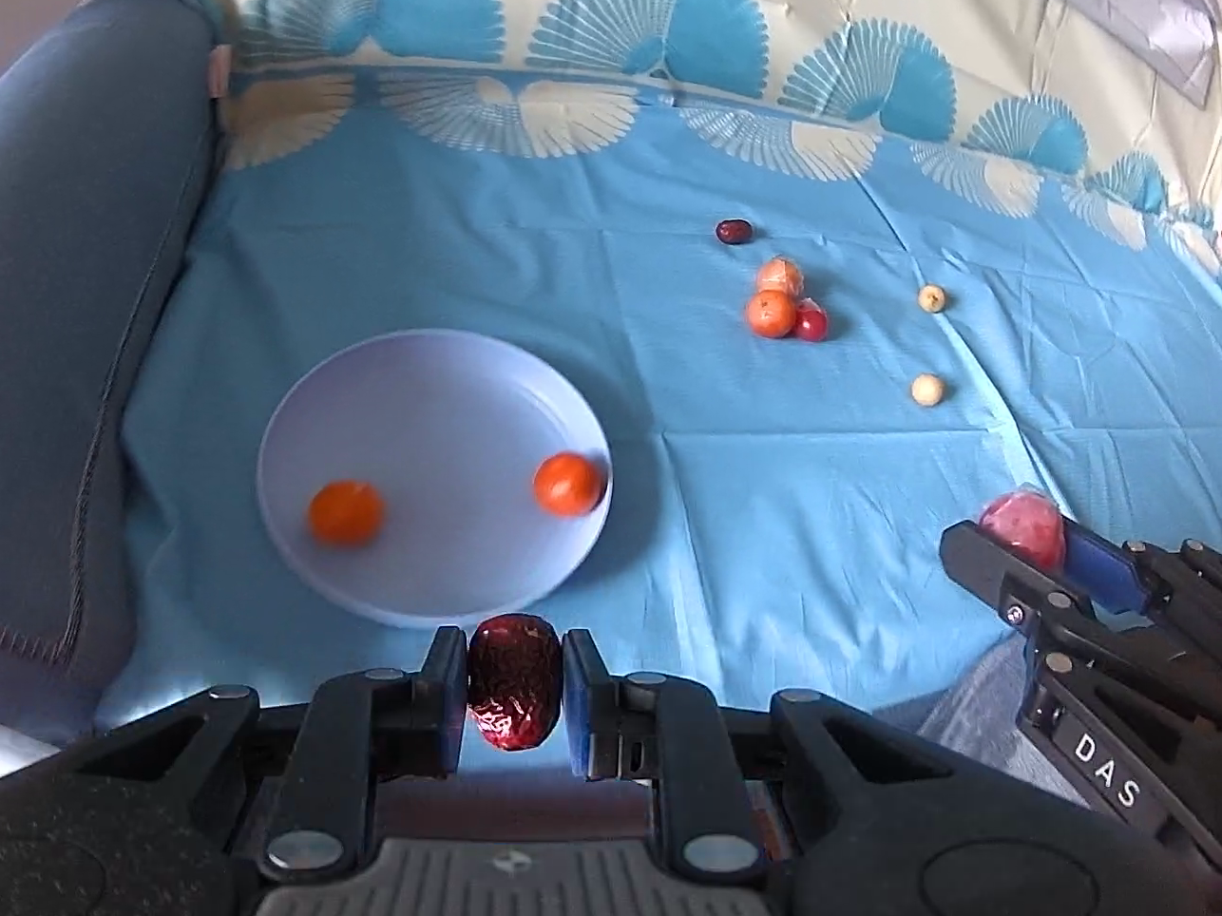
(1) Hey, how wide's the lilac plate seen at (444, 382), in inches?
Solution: About 7.8 inches across.
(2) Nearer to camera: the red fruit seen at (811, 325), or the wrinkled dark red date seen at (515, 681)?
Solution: Should be the wrinkled dark red date.
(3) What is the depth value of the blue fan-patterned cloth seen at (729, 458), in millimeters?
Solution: Roughly 437 millimeters from the viewpoint.
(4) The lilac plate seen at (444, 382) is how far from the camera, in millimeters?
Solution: Depth: 434 millimeters.
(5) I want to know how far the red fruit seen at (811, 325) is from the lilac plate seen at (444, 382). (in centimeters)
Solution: Straight line: 27.9 centimeters.
